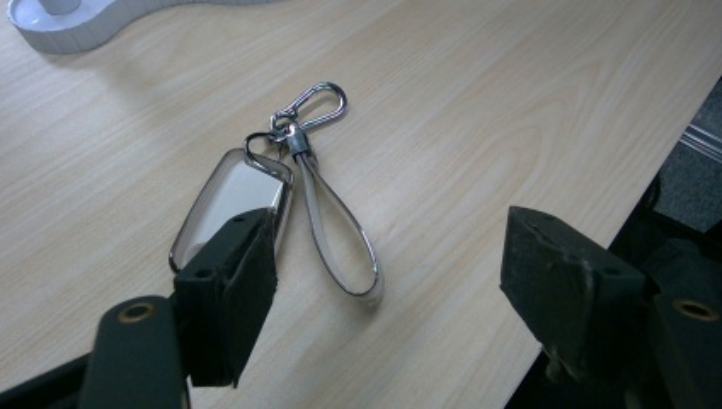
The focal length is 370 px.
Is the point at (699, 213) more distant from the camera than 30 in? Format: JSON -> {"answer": true}
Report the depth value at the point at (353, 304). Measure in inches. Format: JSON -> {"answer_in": 6.2}
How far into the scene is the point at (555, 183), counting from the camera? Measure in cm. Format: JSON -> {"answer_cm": 19.1}
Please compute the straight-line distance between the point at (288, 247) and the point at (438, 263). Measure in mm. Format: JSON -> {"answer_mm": 68}
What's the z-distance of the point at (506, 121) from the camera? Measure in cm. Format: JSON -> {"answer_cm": 21.2}
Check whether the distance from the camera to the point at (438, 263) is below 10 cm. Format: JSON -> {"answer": false}
